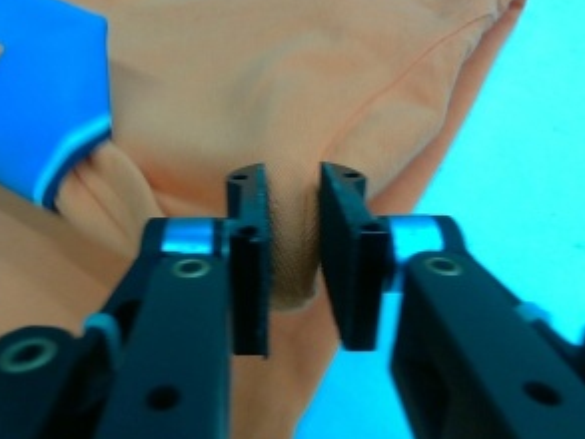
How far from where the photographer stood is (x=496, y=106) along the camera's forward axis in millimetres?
206

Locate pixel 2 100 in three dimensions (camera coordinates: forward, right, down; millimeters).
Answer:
(148, -104, -43)

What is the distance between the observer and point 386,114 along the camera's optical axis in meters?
0.168

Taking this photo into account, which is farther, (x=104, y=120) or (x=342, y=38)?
(x=342, y=38)

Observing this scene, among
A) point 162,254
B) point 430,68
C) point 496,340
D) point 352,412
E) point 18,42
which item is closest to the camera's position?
point 496,340

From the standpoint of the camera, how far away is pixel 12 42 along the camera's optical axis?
160mm

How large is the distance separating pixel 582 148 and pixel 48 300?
0.220 metres

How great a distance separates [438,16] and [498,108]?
0.050m

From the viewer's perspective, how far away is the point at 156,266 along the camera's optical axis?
7.3 centimetres

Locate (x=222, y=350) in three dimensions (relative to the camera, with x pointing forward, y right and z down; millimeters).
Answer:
(57, -9, 17)

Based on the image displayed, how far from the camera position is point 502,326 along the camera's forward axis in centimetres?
6.3

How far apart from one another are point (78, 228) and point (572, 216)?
0.604ft

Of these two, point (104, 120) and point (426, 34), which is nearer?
point (104, 120)

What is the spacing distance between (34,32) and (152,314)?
6.15 inches

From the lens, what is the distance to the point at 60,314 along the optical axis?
13.9cm

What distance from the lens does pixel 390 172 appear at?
15.8cm

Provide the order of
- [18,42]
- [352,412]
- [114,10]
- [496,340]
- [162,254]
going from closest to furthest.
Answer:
1. [496,340]
2. [162,254]
3. [352,412]
4. [18,42]
5. [114,10]

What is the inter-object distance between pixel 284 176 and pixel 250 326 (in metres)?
0.056

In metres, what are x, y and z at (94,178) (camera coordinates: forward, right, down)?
(0.150, -0.071, -0.015)

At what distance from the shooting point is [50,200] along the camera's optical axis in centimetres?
14.6

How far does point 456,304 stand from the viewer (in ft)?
0.221

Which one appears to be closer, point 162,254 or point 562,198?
point 162,254

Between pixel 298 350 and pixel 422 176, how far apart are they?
0.296 feet
